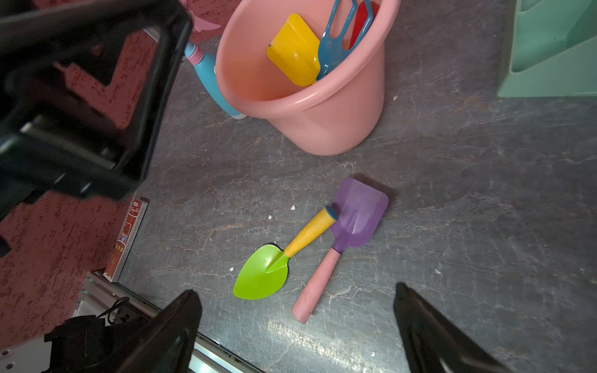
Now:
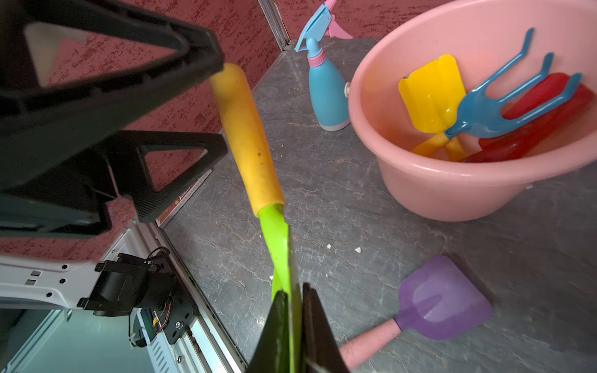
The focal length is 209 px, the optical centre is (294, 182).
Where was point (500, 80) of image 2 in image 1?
[336, 20]
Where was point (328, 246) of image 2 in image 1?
[269, 217]
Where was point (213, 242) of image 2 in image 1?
[170, 267]
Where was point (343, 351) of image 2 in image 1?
[302, 295]
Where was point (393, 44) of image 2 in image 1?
[242, 19]
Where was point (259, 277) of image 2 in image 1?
[221, 274]
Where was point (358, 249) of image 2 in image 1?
[293, 207]
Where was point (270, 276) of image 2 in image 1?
[230, 268]
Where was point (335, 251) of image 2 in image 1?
[276, 218]
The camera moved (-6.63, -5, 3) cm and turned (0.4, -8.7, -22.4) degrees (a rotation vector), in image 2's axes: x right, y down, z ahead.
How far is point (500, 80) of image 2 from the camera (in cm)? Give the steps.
Match in image 1: (336, 20)
Lens distortion: small, but non-square pixels can throw off triangulation
Depth by eye ≈ 24.8 cm
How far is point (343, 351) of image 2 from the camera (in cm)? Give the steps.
Match in image 1: (302, 295)
Lens distortion: small, but non-square pixels can throw off triangulation
Depth by eye ≈ 26.4 cm
